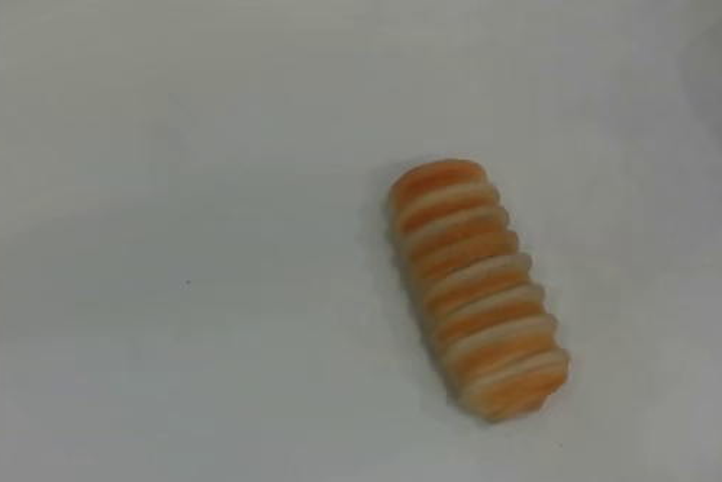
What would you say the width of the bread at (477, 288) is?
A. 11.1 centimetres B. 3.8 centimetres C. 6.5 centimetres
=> C
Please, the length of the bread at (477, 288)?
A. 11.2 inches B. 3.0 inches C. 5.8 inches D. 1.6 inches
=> C
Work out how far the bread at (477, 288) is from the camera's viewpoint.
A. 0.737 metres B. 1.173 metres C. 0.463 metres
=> C
